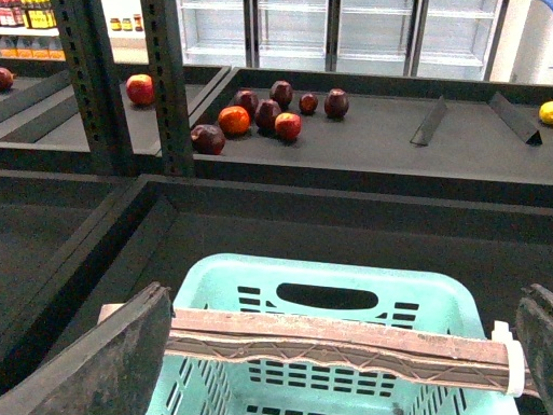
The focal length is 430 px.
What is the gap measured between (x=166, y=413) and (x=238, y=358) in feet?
0.526

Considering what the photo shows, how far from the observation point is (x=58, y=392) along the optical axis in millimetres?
67

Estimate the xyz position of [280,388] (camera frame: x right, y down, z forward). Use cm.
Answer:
(0.6, 22.0, 52.3)

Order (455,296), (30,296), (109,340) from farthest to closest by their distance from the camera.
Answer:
(30,296), (455,296), (109,340)

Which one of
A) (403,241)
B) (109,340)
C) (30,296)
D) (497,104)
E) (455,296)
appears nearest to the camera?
(109,340)

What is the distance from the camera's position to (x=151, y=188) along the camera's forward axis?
2.803ft

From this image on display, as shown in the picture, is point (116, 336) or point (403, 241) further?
point (403, 241)

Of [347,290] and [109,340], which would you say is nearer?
[109,340]

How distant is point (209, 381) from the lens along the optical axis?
451mm

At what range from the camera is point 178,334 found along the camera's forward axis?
0.246 m

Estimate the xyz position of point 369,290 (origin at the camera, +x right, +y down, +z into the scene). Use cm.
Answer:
(9.7, 8.6, 44.4)

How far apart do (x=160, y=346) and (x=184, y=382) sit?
0.335m

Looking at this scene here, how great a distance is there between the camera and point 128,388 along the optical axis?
0.083 meters

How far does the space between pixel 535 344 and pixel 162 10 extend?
722 millimetres

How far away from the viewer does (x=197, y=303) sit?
0.444 m

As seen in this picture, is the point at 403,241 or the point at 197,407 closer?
the point at 197,407

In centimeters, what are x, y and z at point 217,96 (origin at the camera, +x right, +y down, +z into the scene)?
(-19.1, -36.1, 141.0)

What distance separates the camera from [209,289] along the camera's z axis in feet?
1.526

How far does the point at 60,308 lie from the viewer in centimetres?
60.4

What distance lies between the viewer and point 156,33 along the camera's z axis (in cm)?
70.8

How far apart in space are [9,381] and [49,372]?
0.554m

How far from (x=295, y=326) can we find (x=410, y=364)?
65 mm

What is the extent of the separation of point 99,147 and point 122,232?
0.640 feet
